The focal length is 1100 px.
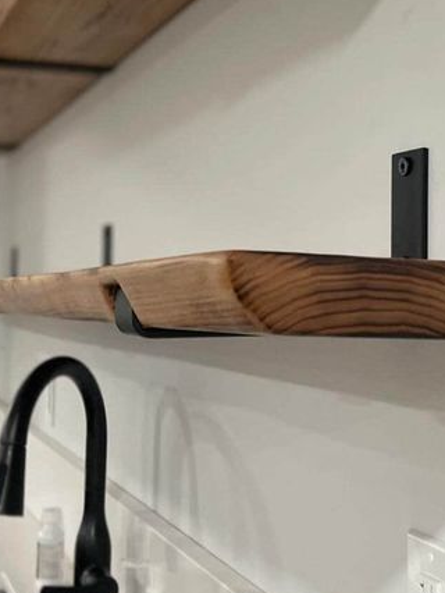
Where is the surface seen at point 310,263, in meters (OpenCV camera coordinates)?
(0.05, -0.02, 0.58)

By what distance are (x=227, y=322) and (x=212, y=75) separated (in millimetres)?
853

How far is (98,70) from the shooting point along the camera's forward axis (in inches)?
75.9

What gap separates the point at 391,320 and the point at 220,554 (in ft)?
2.61

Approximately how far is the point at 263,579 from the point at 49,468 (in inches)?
40.4

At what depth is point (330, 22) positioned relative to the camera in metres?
1.06

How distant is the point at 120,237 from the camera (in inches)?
73.6

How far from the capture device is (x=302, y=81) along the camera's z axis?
44.2 inches

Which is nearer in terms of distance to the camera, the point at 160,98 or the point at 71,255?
the point at 160,98

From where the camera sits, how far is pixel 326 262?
59 cm

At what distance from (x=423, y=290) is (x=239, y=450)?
70cm

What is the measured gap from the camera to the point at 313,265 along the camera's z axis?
0.58m

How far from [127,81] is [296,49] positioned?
0.74 meters

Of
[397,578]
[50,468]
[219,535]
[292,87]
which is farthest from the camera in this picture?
[50,468]

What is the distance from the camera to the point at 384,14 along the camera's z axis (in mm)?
950

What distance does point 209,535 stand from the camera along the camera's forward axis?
4.54ft

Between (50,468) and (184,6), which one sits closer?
(184,6)

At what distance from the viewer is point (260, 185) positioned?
123 cm

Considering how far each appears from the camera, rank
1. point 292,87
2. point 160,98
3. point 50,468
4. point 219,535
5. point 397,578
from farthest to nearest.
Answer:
1. point 50,468
2. point 160,98
3. point 219,535
4. point 292,87
5. point 397,578

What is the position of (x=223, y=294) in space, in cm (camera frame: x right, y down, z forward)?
(0, 0, 58)

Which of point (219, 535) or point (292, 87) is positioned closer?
point (292, 87)

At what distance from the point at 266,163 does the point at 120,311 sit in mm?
456

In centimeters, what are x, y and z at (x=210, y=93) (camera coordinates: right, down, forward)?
(-2, -26, 141)
